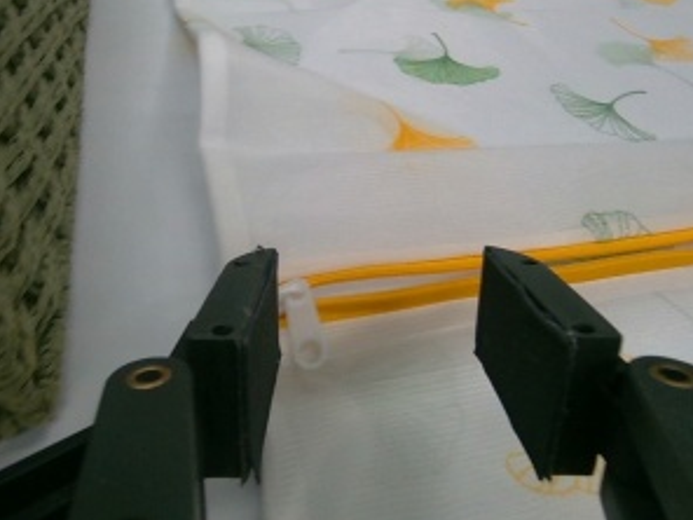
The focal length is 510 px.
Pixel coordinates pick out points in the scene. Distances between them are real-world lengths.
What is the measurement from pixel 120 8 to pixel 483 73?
202 mm

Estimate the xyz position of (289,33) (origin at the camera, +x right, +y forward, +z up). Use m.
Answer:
(-0.031, 0.274, 0.123)

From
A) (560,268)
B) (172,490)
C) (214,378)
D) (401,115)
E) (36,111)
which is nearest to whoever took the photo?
(172,490)

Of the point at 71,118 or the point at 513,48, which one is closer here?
the point at 71,118

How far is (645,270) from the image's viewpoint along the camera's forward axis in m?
0.17

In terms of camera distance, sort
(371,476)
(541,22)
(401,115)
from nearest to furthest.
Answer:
(371,476), (401,115), (541,22)

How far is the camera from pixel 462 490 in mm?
114

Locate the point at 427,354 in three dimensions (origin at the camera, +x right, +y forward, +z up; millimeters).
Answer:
(22, 138, -26)

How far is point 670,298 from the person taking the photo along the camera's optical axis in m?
0.17

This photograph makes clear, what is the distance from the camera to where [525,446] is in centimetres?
8.1

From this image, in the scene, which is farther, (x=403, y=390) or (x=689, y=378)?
(x=403, y=390)

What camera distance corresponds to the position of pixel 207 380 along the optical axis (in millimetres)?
71

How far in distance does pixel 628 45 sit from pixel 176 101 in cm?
27.2

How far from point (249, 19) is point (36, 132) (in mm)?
179

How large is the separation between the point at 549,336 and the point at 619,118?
8.48 inches

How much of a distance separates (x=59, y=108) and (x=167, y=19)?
12.7 centimetres

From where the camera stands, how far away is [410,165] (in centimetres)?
18.7

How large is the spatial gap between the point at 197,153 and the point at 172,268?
0.06 meters

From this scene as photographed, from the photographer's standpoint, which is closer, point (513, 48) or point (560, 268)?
point (560, 268)

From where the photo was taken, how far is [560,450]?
74mm

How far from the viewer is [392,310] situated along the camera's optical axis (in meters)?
0.15

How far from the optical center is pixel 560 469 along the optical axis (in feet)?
0.24

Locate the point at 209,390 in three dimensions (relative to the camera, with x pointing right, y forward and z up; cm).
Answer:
(-2.0, 7.1, -1.8)
